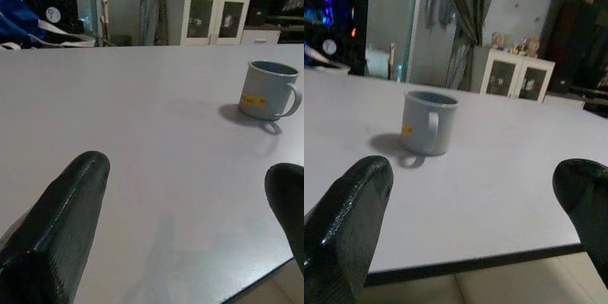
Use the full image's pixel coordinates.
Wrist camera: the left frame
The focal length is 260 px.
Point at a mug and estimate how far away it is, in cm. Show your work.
Position in the image: (268, 91)
Opposite edges: (243, 85), (301, 99)
Size in the image = sqrt((301 - 243)**2 + (99 - 85)**2) = 60 px
Real size ~ 9.4 cm
Distance from the camera = focal length * real size / size in the image = 260 * 9.4 / 60 = 40.7 cm
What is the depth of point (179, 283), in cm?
18.7
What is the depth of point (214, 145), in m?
0.351
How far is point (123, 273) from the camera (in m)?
0.189
